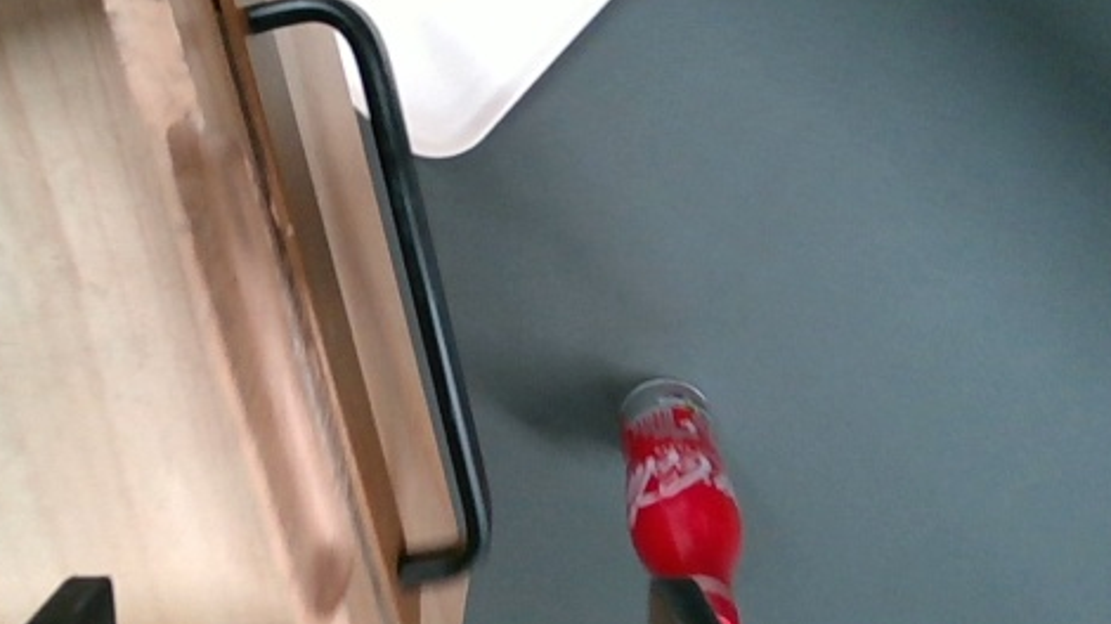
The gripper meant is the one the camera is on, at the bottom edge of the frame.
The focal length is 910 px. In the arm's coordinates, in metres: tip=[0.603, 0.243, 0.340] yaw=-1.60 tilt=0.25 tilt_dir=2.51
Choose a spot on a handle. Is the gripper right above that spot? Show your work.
Handle: pixel (433, 308)
Going straight down, the gripper lands at: (440, 381)
Offset right in the image ≈ -0.001 m
Offset up in the image ≈ 0.020 m
Image right, in the arm's axes = (cos(yaw), sin(yaw)) = (cos(-1.60), sin(-1.60)) = (-0.029, -1.000)
Image up, in the arm's axes = (-sin(yaw), cos(yaw)) = (1.000, -0.029)
Move = offset right × image right + offset up × image up = -0.001 × (-0.029, -1.000) + 0.020 × (1.000, -0.029) = (0.020, 0.000) m
New position = tip + move = (0.603, 0.243) + (0.020, 0.000) = (0.623, 0.243) m
Distance to move = √(0.020² + 0.000²) = 0.02000 m
Lined up (within 0.02 m)? 0.02000 ≥ 0.02, so no
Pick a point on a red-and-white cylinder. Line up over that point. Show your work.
Red-and-white cylinder: pixel (677, 509)
Going straight down, the gripper lands at: (440, 381)
Offset right in the image ≈ 0.085 m
Offset up in the image ≈ -0.133 m
Image right, in the arm's axes = (cos(yaw), sin(yaw)) = (cos(-1.60), sin(-1.60)) = (-0.029, -1.000)
Image up, in the arm's axes = (-sin(yaw), cos(yaw)) = (1.000, -0.029)
Move = offset right × image right + offset up × image up = 0.085 × (-0.029, -1.000) + (-0.133) × (1.000, -0.029) = (-0.135, -0.081) m
New position = tip + move = (0.603, 0.243) + (-0.135, -0.081) = (0.468, 0.162) m
Distance to move = √((-0.135)² + (-0.081)²) = 0.157 m
Already lined up (within 0.02 m)? 0.157 ≥ 0.02, so no
